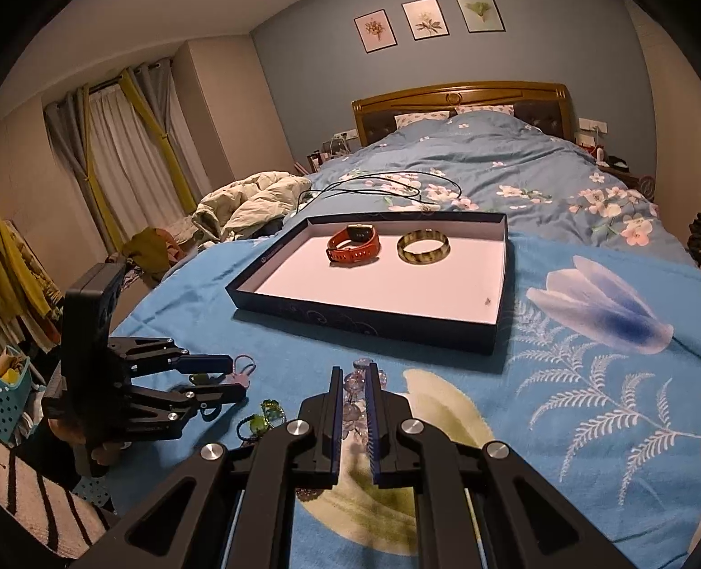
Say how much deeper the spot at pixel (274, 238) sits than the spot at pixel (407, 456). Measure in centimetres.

43 centimeters

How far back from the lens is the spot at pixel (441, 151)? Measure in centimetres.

104 centimeters

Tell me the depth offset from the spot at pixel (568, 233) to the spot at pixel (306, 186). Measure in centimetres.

65 centimeters

